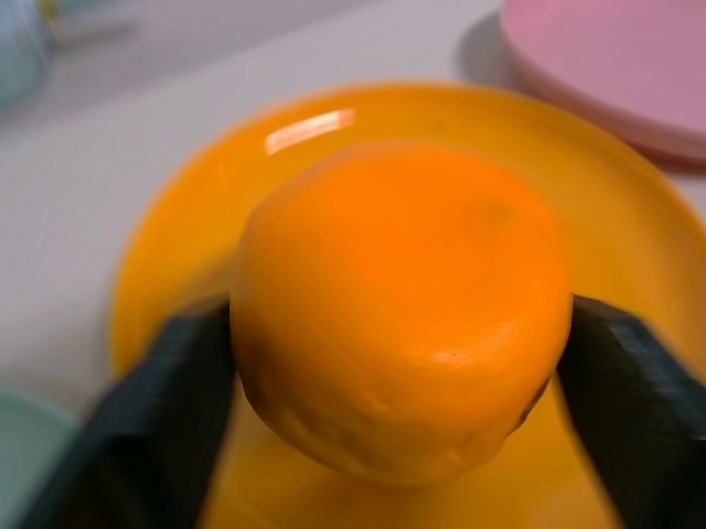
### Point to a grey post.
I don't see the grey post anywhere in the frame.

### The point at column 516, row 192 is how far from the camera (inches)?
~3.5 inches

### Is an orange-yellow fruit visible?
Yes

